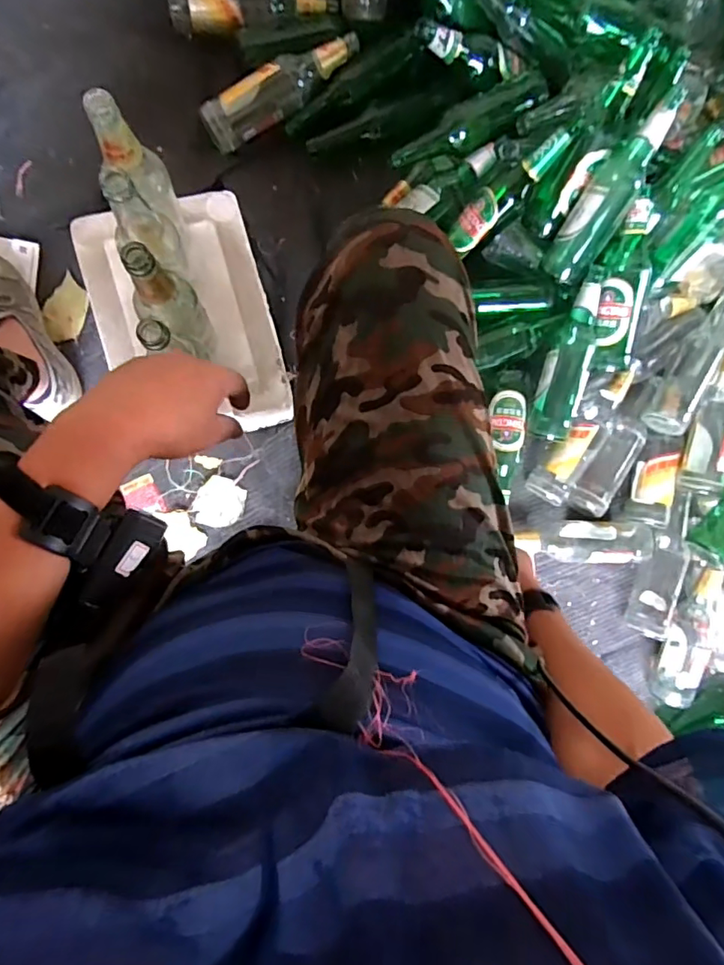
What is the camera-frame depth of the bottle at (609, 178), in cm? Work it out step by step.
Edge pixels: (680, 85), (557, 281)
Actual size across the view: about 32.9 cm
Apparent size = sqrt((680 - 557)^2 + (281 - 85)^2) = 231 px
Focal length: about 530 px
Depth = focal length * actual size / apparent size = 530 * 32.9 / 231 = 75.5 cm
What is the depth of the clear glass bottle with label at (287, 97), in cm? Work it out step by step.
Edge pixels: (208, 134), (358, 40)
Actual size across the view: about 27.1 cm
Apparent size = sqrt((358 - 208)^2 + (134 - 40)^2) = 177 px
Depth = focal length * actual size / apparent size = 530 * 27.1 / 177 = 81.1 cm
